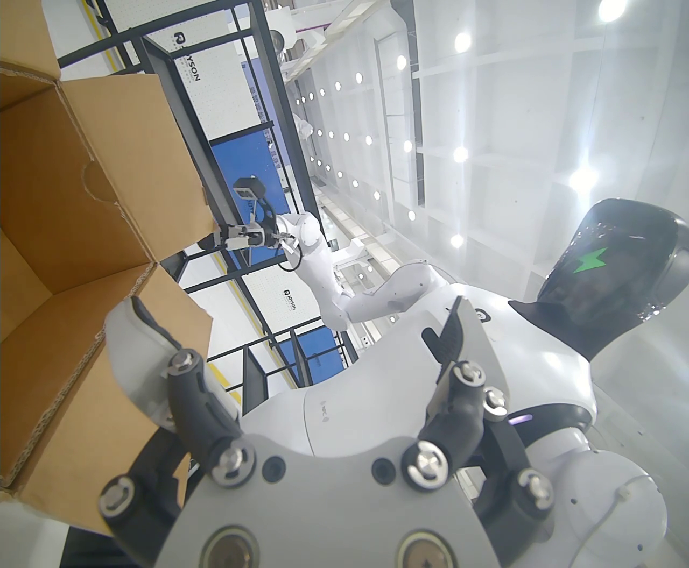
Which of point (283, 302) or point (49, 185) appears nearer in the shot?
point (49, 185)

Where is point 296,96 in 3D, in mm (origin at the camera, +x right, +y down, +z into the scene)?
(-863, -5126, 6675)

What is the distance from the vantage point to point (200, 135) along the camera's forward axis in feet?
3.320

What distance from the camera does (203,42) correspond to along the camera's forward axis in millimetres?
864

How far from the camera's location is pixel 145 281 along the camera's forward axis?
0.311 metres

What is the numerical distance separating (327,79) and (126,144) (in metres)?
7.539

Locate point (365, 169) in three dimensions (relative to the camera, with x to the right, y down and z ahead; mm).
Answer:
(903, -2996, 6442)

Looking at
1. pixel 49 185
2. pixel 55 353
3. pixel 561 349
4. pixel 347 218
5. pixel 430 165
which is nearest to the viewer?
pixel 55 353

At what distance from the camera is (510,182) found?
12.039 feet

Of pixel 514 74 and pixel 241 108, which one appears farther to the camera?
pixel 514 74

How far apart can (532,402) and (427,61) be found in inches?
210.50

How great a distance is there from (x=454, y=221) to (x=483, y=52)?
8.126ft

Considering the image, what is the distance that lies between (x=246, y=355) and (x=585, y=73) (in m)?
4.186

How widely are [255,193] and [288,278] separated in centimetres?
302.6

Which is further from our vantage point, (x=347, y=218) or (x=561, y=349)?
(x=347, y=218)

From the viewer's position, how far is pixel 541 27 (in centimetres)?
239.7

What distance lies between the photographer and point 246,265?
1026mm

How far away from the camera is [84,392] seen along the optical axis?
176 mm

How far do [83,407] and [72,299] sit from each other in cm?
21.4

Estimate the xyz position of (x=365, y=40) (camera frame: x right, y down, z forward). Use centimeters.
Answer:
(68.7, -474.6, 467.0)

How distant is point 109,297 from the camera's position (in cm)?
28.6

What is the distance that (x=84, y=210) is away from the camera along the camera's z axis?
304 mm

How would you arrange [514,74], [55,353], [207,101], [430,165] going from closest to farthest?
[55,353] < [207,101] < [514,74] < [430,165]
